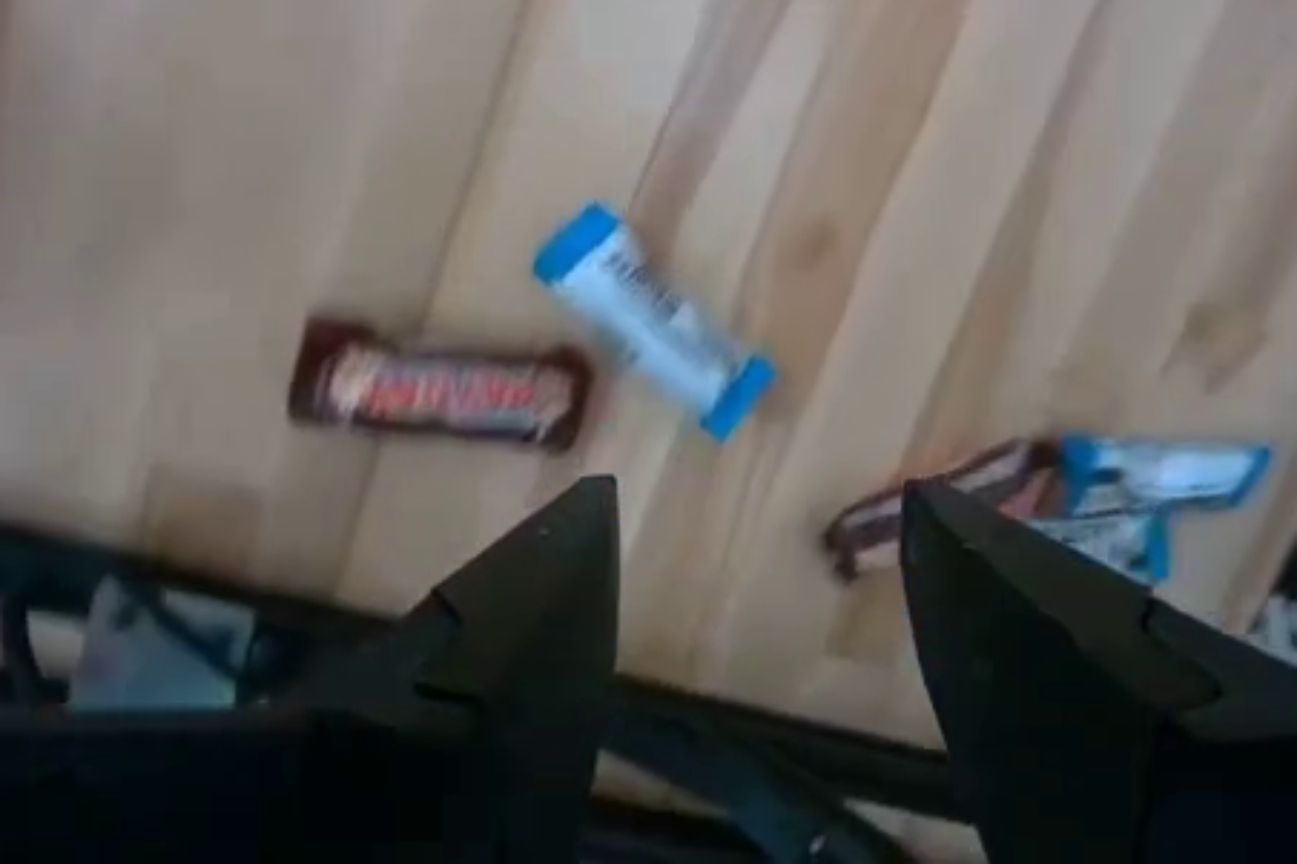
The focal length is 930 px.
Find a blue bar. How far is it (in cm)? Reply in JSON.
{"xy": [649, 325], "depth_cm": 30.9}
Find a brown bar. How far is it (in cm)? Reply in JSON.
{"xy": [443, 388], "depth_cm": 30.2}
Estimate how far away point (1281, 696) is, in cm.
6.0
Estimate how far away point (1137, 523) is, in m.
0.368
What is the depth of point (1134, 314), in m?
0.360
